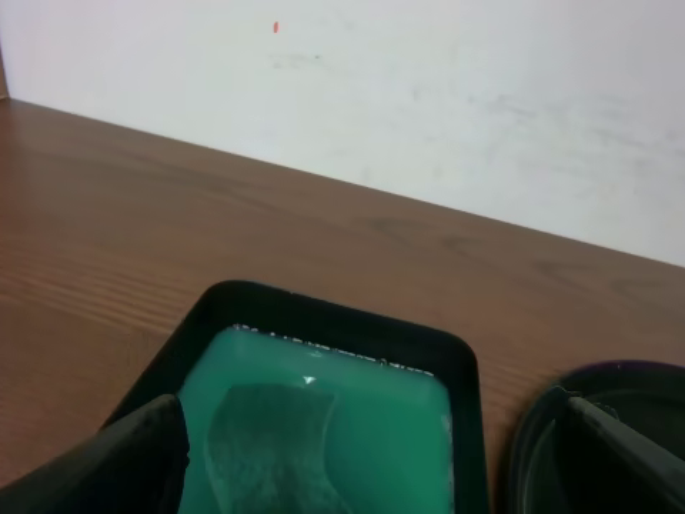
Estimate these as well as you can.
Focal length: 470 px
Figure out whether the green sponge at (269, 426) lies left or right of the hand.
A) left
B) right
A) left

Would you say the end effector should go up or down, in its camera view, to point directly at the green sponge at (269, 426)?
A) up
B) down
B) down

From where this photo was taken, how far away is the green sponge at (269, 426)?
A) 11.9 centimeters
B) 50.5 centimeters
C) 5.8 centimeters
D) 24.5 centimeters
D) 24.5 centimeters

